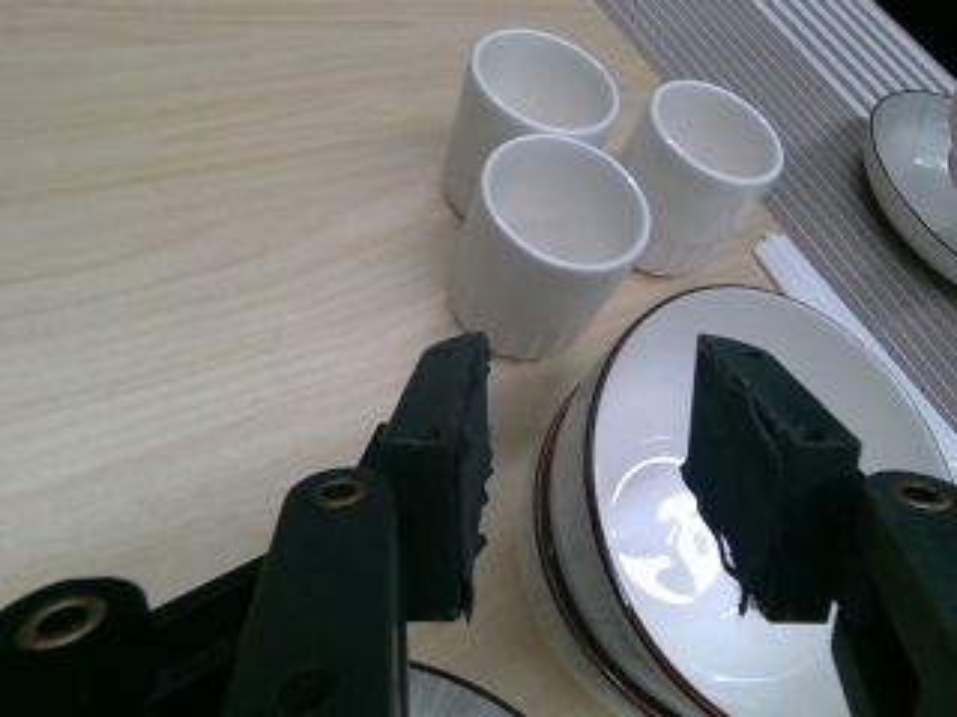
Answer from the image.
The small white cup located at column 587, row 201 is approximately 5.6 centimetres in width.
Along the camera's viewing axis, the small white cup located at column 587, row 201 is 25.3 centimetres out.
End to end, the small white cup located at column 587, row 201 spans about 8.4 centimetres.
